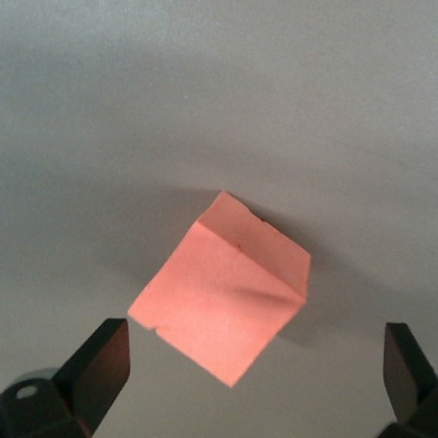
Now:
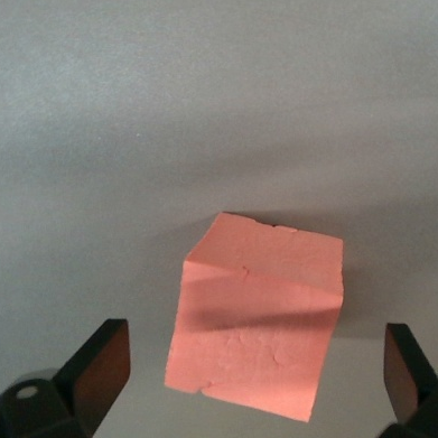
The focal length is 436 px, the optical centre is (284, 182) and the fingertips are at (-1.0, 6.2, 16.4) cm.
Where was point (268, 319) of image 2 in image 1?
[239, 293]
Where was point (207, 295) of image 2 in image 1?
[200, 255]
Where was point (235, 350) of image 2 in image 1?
[201, 307]
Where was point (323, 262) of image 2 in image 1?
[295, 267]
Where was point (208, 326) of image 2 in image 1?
[189, 280]
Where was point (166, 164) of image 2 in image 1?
[197, 131]
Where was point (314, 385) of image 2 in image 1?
[249, 359]
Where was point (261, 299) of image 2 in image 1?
[241, 276]
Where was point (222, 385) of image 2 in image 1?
[175, 332]
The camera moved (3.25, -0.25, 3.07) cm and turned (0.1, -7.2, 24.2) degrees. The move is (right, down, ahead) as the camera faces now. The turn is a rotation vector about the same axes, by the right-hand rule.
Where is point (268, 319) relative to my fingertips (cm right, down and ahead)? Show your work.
Match in image 1: (239, 293)
Lens distortion: small
With the camera's turn undone = (239, 293) rotated by (-0.1, 7.2, -24.2) degrees = (342, 291)
Shift in x = 342 - 268 = 74 px
Pixels from centre = 342 - 284 = 58 px
Depth = (focal length * move right - pixels from centre * move ahead) / shift = (436 * 3.25 - 58 * 3.07) / 74 = (1417 - 178.06) / 74 = 1238.94 / 74 = 16.7 cm
Right of the camera = (x - centre x) * depth / focal length = (268 - 284) * 16.7 / 436 = -0.6 cm
Down from the camera = (y - centre y) * depth / focal length = (319 - 182) * 16.7 / 436 = 5.2 cm
From the fingertips = (right, down, depth) - fingertips = (-0.6, 5.2, 16.7) - (-1.0, 6.2, 16.4) = (0.4, -1.0, 0.3) cm
Between the fingers? yes
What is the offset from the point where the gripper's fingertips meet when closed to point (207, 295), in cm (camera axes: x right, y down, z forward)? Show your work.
Match in image 1: (200, 255)
Lens distortion: small
With the camera's turn undone = (200, 255) rotated by (-0.1, 7.2, -24.2) degrees = (291, 271)
Shift in x = 291 - 207 = 84 px
Pixels from centre = 291 - 284 = 7 px
Depth = (focal length * move right - pixels from centre * move ahead) / shift = (436 * 3.25 - 7 * 3.07) / 84 = (1417 - 21.49) / 84 = 1395.51 / 84 = 16.6 cm
Right of the camera = (x - centre x) * depth / focal length = (207 - 284) * 16.6 / 436 = -2.9 cm
Down from the camera = (y - centre y) * depth / focal length = (295 - 182) * 16.6 / 436 = 4.3 cm
From the fingertips = (right, down, depth) - fingertips = (-2.9, 4.3, 16.6) - (-1.0, 6.2, 16.4) = (-1.9, -1.9, 0.2) cm
Between the fingers? no
